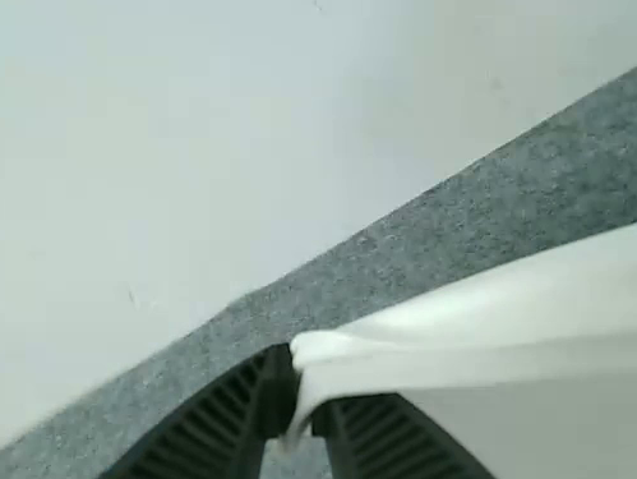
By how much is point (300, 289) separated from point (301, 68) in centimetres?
13.3

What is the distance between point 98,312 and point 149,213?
0.082 m

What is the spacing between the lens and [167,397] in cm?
35.3

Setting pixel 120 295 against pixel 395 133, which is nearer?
pixel 395 133

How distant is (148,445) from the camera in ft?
0.310

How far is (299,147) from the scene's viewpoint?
11.42 inches

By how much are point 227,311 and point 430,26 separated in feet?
0.667

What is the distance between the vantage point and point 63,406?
39.6 cm

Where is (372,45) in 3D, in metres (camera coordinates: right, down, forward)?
(0.024, -0.087, 0.262)

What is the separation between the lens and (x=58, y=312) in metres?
0.334

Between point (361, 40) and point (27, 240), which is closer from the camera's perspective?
point (361, 40)

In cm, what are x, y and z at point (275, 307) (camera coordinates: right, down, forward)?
(-2.6, 4.1, 34.4)

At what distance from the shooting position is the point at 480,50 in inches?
10.85

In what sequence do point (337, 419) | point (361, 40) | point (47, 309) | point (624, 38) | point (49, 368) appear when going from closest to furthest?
point (337, 419) < point (361, 40) < point (624, 38) < point (47, 309) < point (49, 368)

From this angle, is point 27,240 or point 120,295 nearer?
point 27,240

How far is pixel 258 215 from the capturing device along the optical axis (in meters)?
0.315

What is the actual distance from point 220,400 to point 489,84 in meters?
0.235

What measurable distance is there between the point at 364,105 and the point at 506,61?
0.236 ft

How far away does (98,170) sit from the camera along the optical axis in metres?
0.276

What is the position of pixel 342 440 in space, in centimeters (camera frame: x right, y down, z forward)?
(0.4, 3.5, 10.0)

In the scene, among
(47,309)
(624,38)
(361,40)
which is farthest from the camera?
(47,309)

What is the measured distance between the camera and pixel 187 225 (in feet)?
1.016

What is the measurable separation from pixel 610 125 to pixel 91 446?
0.356 meters
